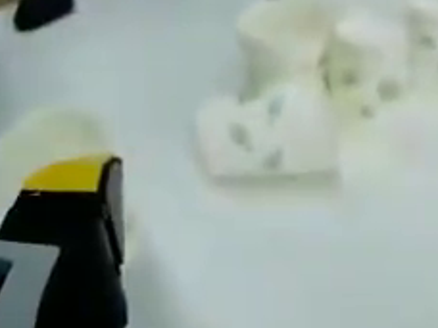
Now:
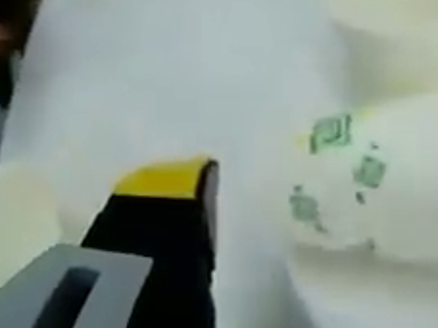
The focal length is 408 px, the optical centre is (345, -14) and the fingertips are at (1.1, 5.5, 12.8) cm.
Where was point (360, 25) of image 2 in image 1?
[260, 37]
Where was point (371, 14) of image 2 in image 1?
[267, 36]
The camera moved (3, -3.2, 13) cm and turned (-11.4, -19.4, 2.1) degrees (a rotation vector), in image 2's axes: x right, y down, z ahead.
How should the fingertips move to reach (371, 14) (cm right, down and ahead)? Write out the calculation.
Same point in image 1: (267, 36)
Lens distortion: small
Without the rotation = (267, 36) rotated by (11.4, 19.4, -2.1) degrees = (407, -46)
Shift in y = -46 − 14 = -60 px
Pixels from centre = -46 − (-14) = -32 px
Depth = (focal length × move down − pixels from centre × move ahead) ÷ shift = (408 × (-3.2) − (-32) × 13) ÷ (-60) = (-1305.6 − (-416)) ÷ (-60) = -889.6 ÷ (-60) = 14.8 cm
Right of the camera = (x − centre x) × depth ÷ focal length = (371 − 345) × 14.8 ÷ 408 = 0.9 cm
Down from the camera = (y − centre y) × depth ÷ focal length = (14 − (-14)) × 14.8 ÷ 408 = 1.0 cm
Offset = (right, down, depth) − fingertips = (0.9, 1.0, 14.8) − (1.1, 5.5, 12.8) = (-0.2, -4.5, 2.0) cm
If I closed now, would that point be between the fingertips? no
